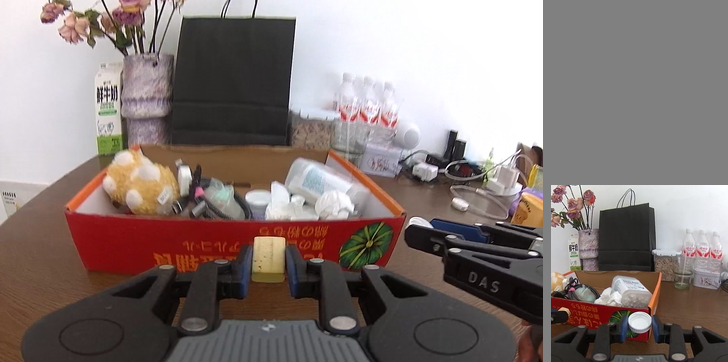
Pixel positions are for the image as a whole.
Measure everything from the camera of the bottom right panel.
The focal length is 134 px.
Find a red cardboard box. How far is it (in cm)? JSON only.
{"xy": [589, 311], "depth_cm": 22.0}
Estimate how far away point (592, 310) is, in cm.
21.8
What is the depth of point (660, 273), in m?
0.38
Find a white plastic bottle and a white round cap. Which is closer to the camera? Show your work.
White plastic bottle: at (630, 287), depth ≈ 25.2 cm
White round cap: at (639, 321), depth ≈ 13.5 cm
Compare the depths: 13.5 < 25.2
Closer: white round cap
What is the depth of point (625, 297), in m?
0.24
